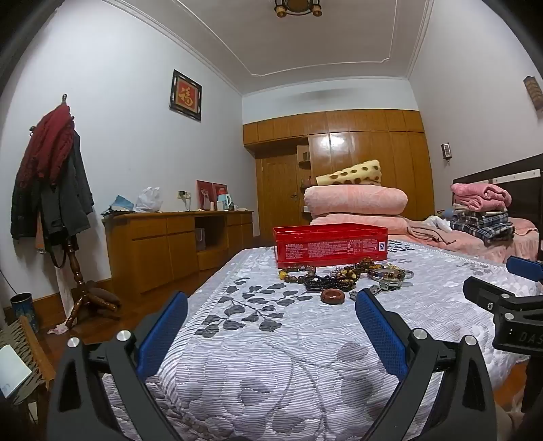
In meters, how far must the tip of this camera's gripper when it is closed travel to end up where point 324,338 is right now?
0.074

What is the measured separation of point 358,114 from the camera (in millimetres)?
3156

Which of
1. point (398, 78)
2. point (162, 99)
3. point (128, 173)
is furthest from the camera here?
point (398, 78)

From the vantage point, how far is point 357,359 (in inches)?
4.80

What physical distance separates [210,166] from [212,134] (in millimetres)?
540

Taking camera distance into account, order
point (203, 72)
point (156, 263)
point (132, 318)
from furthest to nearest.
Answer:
1. point (203, 72)
2. point (156, 263)
3. point (132, 318)

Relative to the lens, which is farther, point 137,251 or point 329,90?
point 329,90

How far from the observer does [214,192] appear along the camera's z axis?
9.993ft

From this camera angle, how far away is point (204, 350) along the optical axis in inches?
5.62

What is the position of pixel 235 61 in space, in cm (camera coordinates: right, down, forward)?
(-63.0, -292.8, 267.7)

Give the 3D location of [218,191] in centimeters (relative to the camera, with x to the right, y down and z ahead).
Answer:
(-82.8, -60.9, 312.5)

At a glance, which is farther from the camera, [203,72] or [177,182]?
[203,72]

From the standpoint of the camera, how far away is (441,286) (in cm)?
20.9

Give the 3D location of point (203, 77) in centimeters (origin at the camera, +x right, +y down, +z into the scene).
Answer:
(-109.6, -248.2, 257.3)

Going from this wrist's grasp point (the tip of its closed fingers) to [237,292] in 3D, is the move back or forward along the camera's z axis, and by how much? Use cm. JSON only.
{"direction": "forward", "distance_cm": 15.0}

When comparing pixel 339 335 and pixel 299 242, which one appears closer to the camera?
pixel 339 335

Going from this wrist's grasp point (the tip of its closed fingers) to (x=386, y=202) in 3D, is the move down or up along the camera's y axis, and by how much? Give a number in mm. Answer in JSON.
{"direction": "up", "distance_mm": 206}

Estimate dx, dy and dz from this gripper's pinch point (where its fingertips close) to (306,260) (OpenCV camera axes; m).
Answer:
(0.068, 0.022, 0.268)

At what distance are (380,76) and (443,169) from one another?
2.242 m

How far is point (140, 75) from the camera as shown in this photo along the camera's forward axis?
1.496m

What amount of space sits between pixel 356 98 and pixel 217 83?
2.579 m

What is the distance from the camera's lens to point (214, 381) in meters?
0.110

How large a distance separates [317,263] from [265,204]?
13.328 feet

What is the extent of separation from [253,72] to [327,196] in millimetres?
3393

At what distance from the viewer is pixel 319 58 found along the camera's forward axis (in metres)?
2.632

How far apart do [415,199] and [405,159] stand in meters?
0.725

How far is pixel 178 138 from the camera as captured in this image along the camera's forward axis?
2276 millimetres
